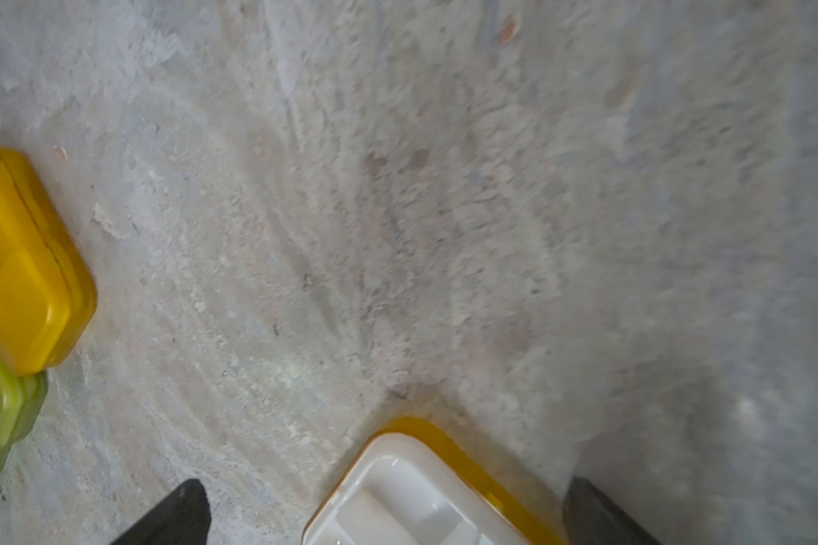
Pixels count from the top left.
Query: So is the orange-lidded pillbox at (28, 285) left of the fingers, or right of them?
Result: left
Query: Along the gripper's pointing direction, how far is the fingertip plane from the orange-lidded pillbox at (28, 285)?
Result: 8.8 cm
